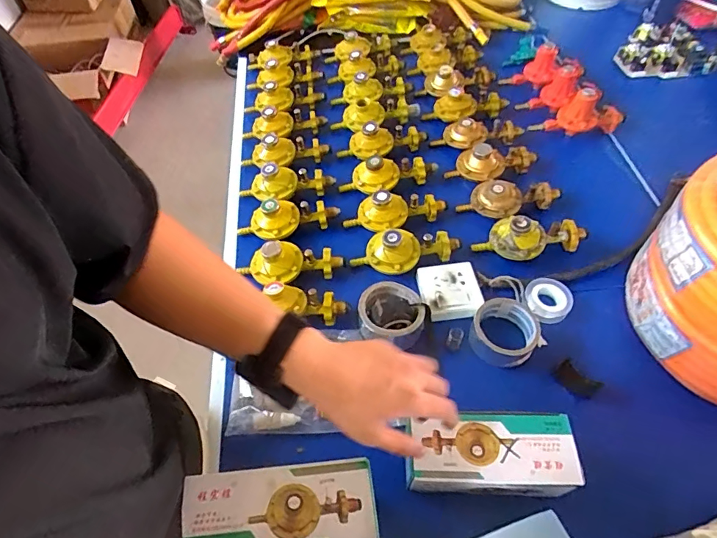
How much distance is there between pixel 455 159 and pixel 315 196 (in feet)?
0.916

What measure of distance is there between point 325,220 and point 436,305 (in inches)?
9.31

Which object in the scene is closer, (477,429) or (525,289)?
(477,429)

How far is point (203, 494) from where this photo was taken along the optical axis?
41.1cm

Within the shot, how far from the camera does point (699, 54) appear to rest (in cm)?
118.7

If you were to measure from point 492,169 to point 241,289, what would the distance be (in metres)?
0.617

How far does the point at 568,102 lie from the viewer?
0.942 metres

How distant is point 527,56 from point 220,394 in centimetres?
105.4

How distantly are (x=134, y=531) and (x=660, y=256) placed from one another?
66.0 centimetres

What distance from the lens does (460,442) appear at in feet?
1.676

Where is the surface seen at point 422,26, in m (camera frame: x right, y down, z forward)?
(0.155, -0.597, 1.125)

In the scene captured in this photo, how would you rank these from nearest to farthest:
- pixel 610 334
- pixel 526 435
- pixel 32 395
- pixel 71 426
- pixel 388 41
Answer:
pixel 32 395 < pixel 71 426 < pixel 526 435 < pixel 610 334 < pixel 388 41

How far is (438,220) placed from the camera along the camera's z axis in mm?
832

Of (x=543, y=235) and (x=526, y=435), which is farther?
(x=543, y=235)

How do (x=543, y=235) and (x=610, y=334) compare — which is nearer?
(x=610, y=334)

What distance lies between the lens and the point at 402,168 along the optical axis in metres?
0.855

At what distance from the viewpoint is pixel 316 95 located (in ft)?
3.245

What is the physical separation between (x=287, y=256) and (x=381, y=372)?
14.28 inches

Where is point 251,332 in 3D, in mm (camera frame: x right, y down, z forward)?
(-93, 55, 385)

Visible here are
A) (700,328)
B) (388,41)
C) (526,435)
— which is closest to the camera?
(526,435)

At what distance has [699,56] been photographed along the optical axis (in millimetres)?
1182

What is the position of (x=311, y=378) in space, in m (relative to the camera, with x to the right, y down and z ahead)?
(-0.041, 0.094, 0.386)

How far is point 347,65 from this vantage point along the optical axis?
41.59 inches
